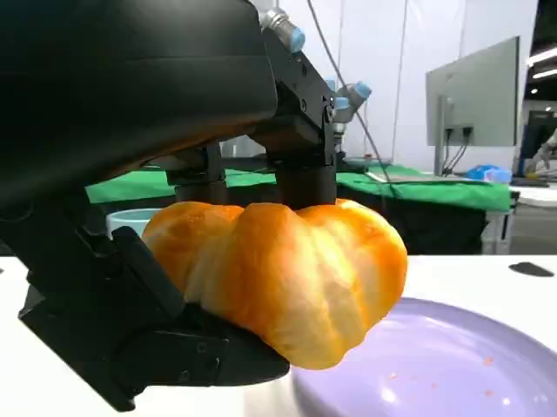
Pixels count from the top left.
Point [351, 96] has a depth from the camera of 140.9 centimetres.
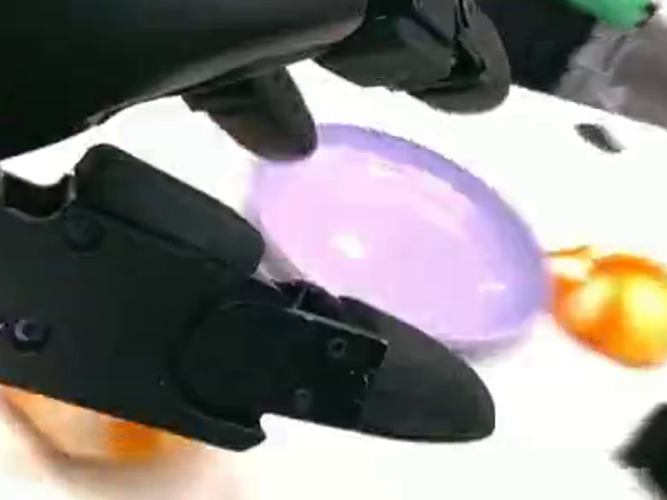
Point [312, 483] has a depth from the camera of 28.8 centimetres.
